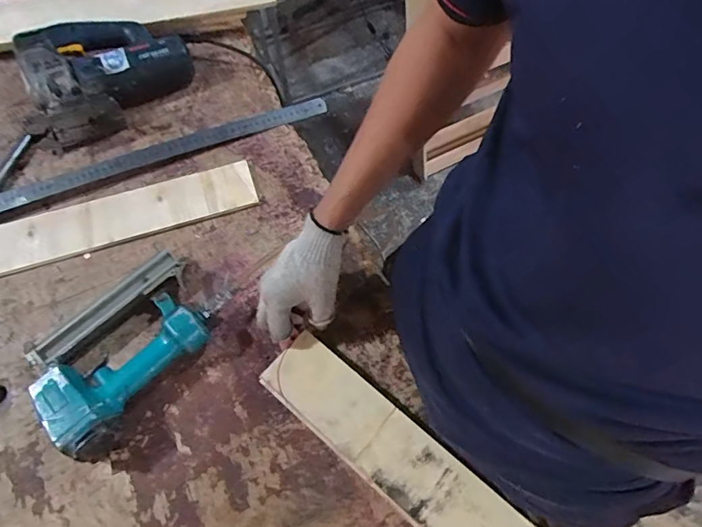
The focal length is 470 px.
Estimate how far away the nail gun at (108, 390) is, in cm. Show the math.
Endpoints: (44, 431), (200, 312)
True span ≈ 24.4 cm
Apparent span = sqrt((200 - 44)^2 + (431 - 312)^2) = 196 px
Distance from the camera = focal length * true span / apparent span = 470 * 24.4 / 196 = 58.5 cm
